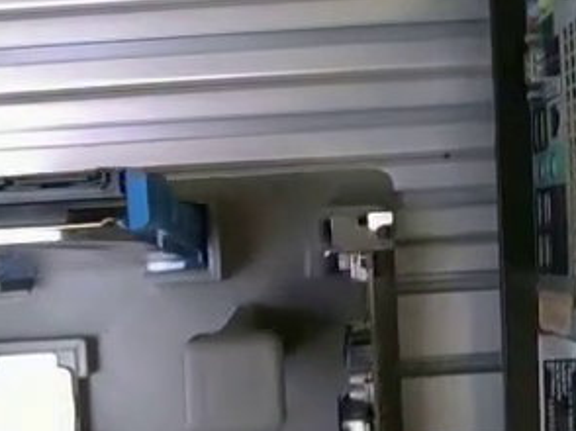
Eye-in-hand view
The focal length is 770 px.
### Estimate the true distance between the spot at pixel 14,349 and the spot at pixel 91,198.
165 mm

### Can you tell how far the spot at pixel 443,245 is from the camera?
369 mm

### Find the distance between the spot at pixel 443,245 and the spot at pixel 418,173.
37 mm

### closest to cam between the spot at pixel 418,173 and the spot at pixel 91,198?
the spot at pixel 91,198

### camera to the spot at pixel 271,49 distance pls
375 mm

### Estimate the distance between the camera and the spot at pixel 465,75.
374 mm

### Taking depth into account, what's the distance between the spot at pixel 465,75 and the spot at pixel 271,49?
93 mm

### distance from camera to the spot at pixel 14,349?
346 mm

